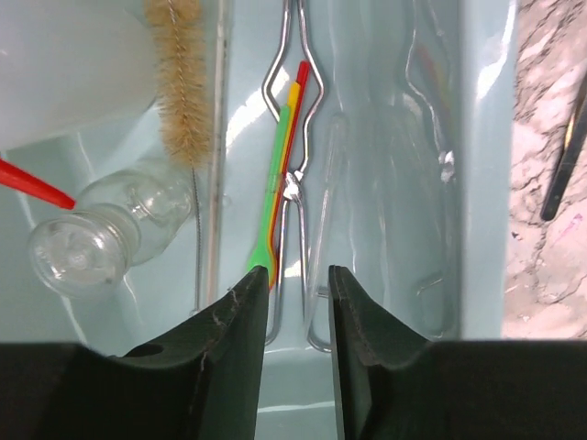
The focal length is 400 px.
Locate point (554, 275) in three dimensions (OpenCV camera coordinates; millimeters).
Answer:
(173, 37, 250)

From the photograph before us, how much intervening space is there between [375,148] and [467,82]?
0.495ft

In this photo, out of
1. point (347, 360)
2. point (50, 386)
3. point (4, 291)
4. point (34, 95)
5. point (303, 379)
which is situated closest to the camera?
point (50, 386)

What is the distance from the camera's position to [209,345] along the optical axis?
0.251ft

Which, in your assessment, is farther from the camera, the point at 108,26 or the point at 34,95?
the point at 108,26

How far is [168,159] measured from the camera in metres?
0.233

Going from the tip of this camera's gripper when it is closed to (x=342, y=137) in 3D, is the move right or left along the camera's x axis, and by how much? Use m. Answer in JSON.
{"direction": "right", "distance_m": 0.025}

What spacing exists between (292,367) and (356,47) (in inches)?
8.16

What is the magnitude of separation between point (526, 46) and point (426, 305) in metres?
0.166

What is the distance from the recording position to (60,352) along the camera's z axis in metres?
0.035

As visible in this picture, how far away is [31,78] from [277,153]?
119 millimetres

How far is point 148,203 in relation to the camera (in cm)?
19.2

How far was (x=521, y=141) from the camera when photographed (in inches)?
8.67

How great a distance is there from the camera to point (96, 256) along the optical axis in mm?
164

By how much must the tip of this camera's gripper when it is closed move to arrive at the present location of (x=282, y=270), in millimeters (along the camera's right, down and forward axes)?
(-10, 12, 108)

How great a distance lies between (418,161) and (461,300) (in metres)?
0.145

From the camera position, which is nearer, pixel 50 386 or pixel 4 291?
pixel 50 386

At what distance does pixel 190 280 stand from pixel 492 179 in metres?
0.218

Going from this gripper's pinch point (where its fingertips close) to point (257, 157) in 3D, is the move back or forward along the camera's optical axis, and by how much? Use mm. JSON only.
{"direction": "forward", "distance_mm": 82}

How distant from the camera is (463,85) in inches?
3.10

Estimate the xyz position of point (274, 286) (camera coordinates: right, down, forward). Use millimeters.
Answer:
(-12, 44, 262)

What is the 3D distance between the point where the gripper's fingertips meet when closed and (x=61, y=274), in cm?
9.7

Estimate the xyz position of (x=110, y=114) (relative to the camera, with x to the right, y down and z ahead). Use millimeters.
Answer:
(-84, -49, 189)

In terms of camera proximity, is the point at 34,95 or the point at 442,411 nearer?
the point at 442,411

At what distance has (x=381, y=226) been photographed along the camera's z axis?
245 mm

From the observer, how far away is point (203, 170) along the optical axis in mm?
234

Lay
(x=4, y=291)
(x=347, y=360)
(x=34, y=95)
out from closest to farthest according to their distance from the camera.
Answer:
1. (x=347, y=360)
2. (x=34, y=95)
3. (x=4, y=291)
